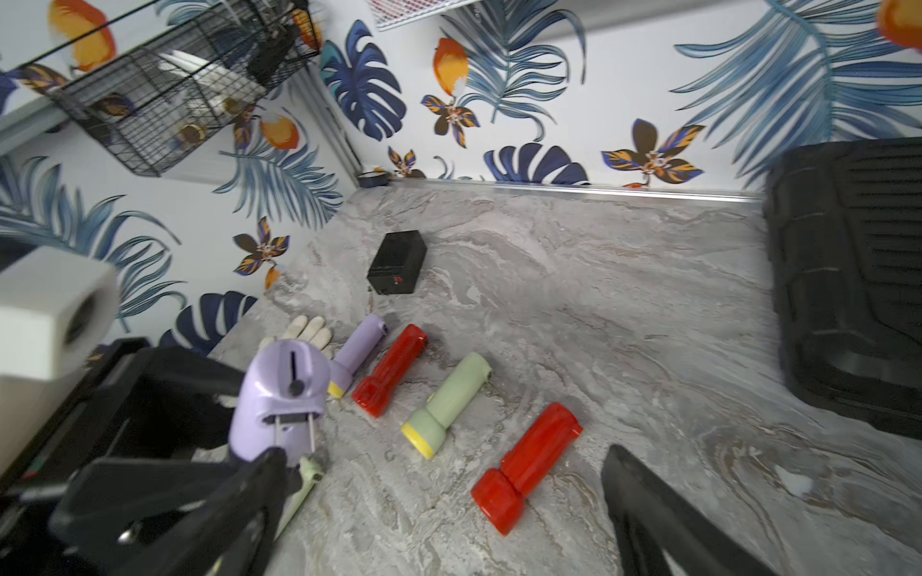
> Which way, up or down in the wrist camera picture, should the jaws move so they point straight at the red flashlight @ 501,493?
It's down.
